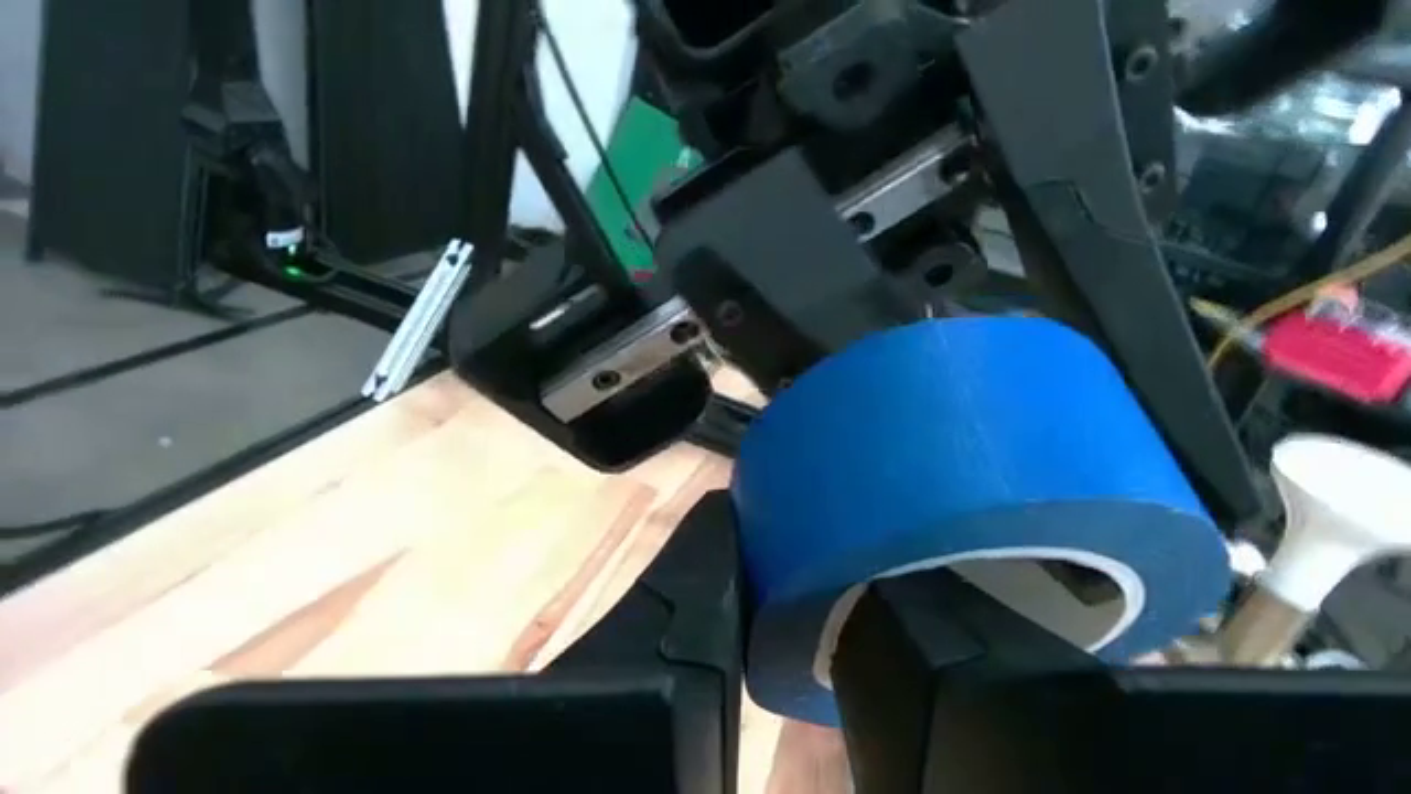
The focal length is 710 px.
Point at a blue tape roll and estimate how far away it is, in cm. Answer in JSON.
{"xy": [957, 448], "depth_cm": 7.3}
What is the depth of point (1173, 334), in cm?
9.6
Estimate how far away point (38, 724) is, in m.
0.285
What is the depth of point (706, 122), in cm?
12.4
